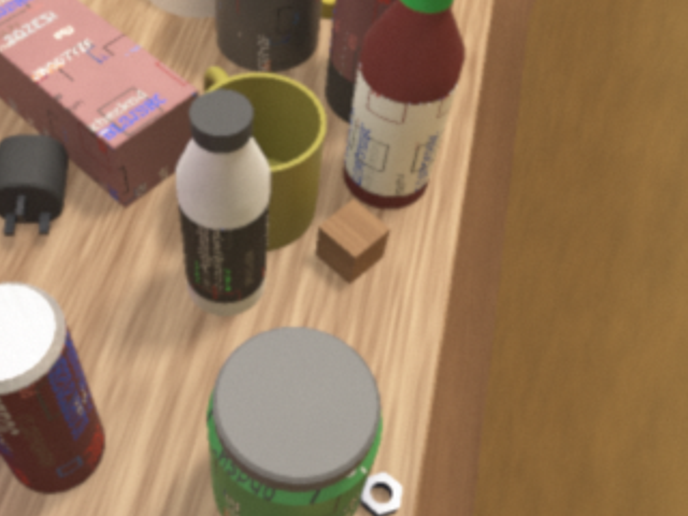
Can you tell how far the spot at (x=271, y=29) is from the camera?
around 577 mm

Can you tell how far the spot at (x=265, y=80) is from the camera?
around 507 mm

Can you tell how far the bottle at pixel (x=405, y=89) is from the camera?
around 467 mm

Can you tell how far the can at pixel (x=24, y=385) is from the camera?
around 324 mm

